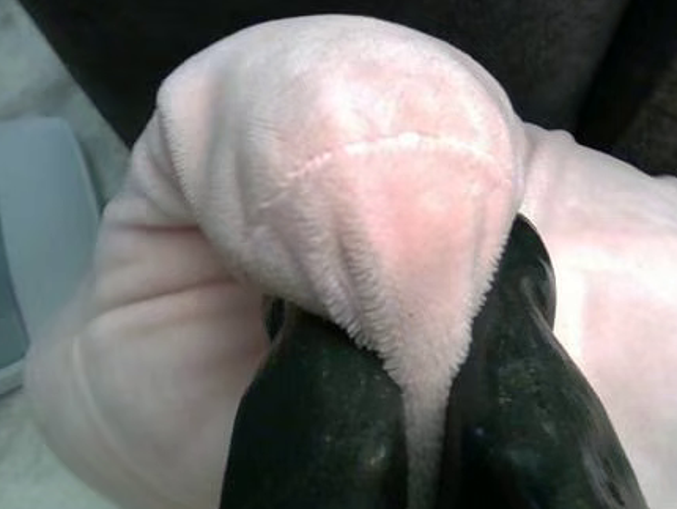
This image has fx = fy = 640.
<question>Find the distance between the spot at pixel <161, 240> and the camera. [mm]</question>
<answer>The camera is 117 millimetres from the spot at pixel <161, 240>.</answer>
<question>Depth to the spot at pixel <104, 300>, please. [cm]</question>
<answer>12.8 centimetres, roughly.</answer>
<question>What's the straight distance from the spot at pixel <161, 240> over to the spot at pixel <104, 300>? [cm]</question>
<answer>~2.1 centimetres</answer>
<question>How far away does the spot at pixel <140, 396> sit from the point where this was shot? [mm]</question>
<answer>128 millimetres from the camera.</answer>
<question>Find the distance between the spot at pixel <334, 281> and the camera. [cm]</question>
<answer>Somewhere near 6.0 centimetres.</answer>
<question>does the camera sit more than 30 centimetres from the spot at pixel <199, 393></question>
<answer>nope</answer>
